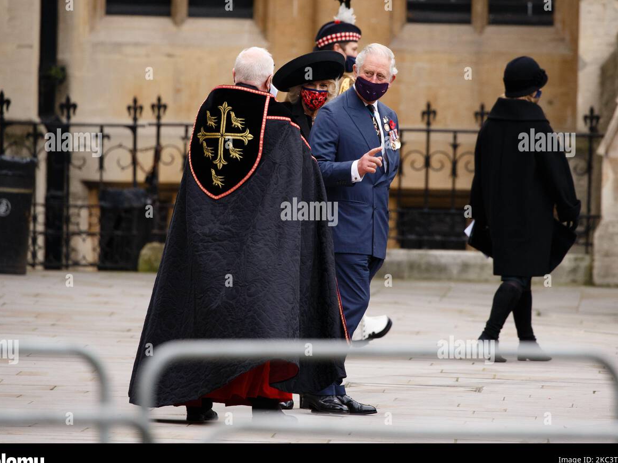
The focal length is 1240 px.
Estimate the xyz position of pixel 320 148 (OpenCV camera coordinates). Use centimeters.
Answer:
(6, -42, 638)

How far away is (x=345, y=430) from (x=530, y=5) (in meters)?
13.6

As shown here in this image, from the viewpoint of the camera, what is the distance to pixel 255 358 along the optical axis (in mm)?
5197

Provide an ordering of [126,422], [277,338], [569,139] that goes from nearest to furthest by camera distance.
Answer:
[126,422] < [277,338] < [569,139]

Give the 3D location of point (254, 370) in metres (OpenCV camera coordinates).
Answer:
(-0.24, 0.62, 5.51)

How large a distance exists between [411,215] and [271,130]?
9.71 meters

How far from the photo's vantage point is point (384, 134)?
6600mm

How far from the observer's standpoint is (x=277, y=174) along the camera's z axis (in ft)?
18.5

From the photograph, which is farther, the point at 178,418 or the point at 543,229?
the point at 543,229

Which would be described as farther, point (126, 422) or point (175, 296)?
point (175, 296)

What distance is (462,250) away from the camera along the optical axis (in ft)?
49.7

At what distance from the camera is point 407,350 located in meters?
3.44

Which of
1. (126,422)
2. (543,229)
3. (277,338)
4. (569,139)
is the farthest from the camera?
(569,139)

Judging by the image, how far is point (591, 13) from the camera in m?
14.3

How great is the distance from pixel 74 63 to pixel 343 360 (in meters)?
11.1

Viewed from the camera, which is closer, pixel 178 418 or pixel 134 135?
pixel 178 418

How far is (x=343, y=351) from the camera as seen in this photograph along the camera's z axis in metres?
3.43

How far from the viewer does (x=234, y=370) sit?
533 centimetres

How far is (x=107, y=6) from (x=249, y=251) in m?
11.4

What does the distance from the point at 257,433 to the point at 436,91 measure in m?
11.1

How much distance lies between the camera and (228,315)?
550 centimetres

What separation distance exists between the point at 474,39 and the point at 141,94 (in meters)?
4.35

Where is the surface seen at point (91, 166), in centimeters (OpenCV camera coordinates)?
(-277, -82, 1579)
